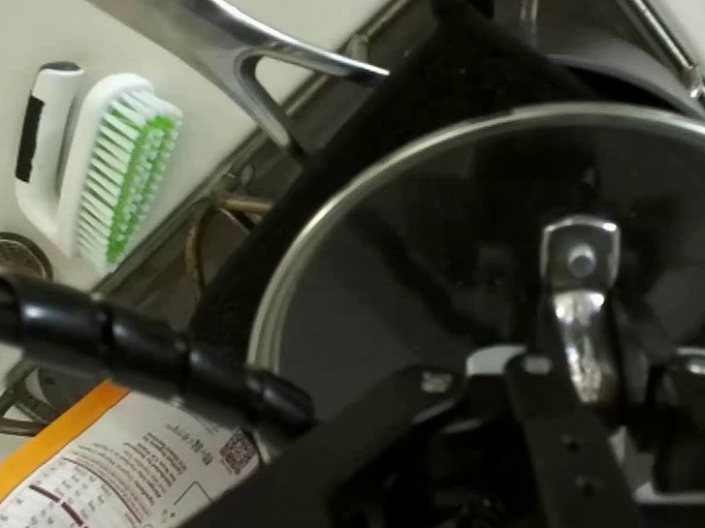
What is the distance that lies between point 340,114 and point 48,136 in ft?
0.471

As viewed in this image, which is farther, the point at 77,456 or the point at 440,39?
the point at 77,456

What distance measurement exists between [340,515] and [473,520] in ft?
0.122

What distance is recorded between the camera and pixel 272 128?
0.757 feet

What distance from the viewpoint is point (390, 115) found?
207 mm

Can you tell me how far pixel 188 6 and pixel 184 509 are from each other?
0.238m

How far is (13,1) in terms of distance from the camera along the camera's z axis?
36.2 cm

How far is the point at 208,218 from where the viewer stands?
38.9 cm

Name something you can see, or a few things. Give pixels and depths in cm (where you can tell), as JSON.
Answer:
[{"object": "white brush", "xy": [122, 168], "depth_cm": 35.1}, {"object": "black wrapped cable", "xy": [103, 337]}]

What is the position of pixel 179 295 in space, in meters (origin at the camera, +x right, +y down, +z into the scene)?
(-0.096, 0.018, 0.420)

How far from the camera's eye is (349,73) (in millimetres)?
221

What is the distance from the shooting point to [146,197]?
381 millimetres

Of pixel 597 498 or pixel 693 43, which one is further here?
pixel 693 43

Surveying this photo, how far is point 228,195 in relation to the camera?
381 mm

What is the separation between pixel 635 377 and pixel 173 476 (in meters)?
0.272

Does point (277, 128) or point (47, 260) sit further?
point (47, 260)

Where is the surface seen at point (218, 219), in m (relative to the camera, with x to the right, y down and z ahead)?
(-0.069, -0.024, 0.389)

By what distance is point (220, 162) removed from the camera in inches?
14.89
